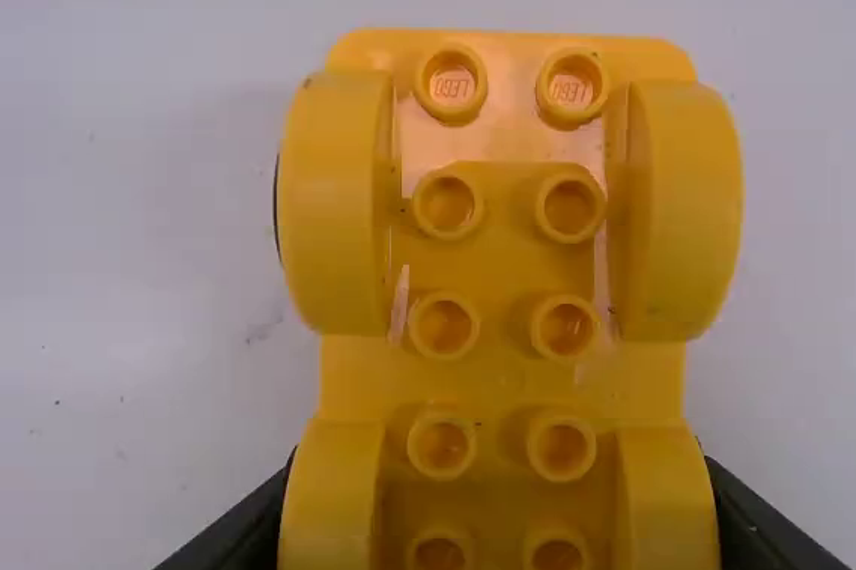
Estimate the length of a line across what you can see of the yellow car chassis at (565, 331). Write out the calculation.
Real size ≈ 5.0 cm
Edges: (316, 331), (703, 331)
Size in the image = 703 − 316 = 387 px
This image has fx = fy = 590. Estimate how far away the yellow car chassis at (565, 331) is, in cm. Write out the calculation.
Depth = focal length × real size ÷ size in the image = 590 × 5.0 ÷ 387 = 7.6 cm
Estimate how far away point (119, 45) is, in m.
0.123
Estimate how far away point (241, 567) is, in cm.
6.4
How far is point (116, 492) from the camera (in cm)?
12.4
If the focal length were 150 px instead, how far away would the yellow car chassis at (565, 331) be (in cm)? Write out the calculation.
Depth = focal length × real size ÷ size in the image = 150 × 5.0 ÷ 387 = 1.9 cm
